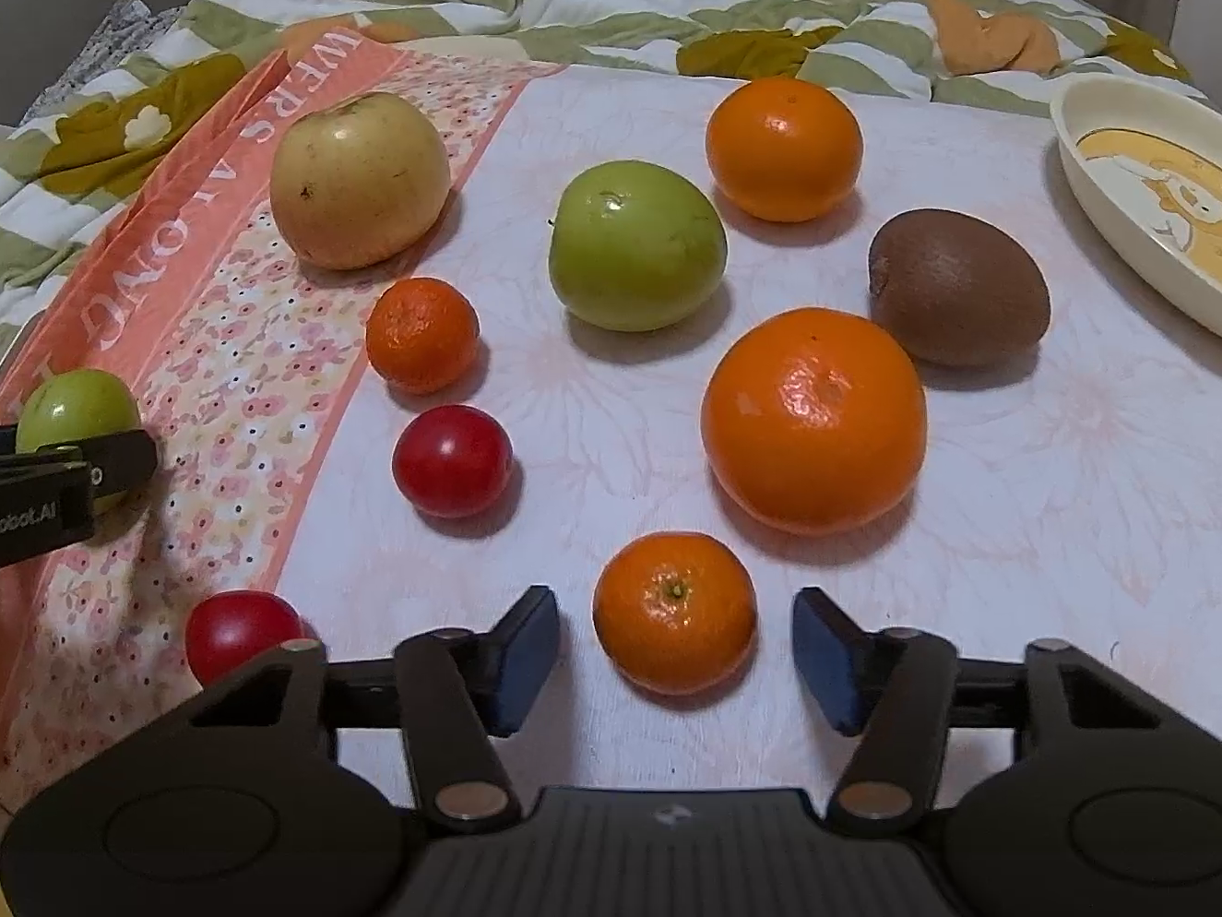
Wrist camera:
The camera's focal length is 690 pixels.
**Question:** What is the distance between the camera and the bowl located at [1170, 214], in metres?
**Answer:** Close to 0.254 m.

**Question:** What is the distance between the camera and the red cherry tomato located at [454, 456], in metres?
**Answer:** Close to 0.171 m.

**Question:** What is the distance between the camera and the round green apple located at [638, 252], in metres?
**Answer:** Close to 0.189 m.

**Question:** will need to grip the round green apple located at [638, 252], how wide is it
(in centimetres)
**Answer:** It measures about 5.2 cm.

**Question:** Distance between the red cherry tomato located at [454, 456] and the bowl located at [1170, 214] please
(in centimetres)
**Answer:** Best guess: 32.8 cm.

